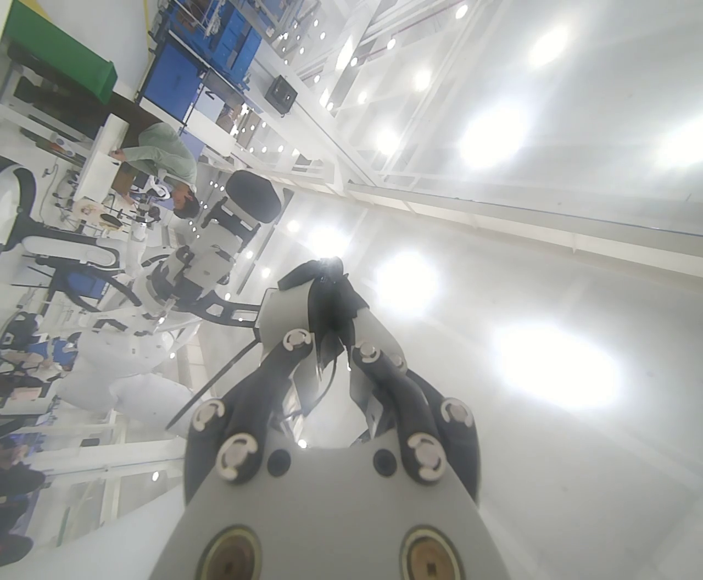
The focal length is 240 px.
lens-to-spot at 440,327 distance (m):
4.20
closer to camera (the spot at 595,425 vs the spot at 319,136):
spot at 595,425
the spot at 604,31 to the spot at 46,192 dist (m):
7.46
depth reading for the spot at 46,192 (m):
3.00
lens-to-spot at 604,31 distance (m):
3.26
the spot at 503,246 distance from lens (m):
3.88
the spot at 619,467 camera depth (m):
2.77
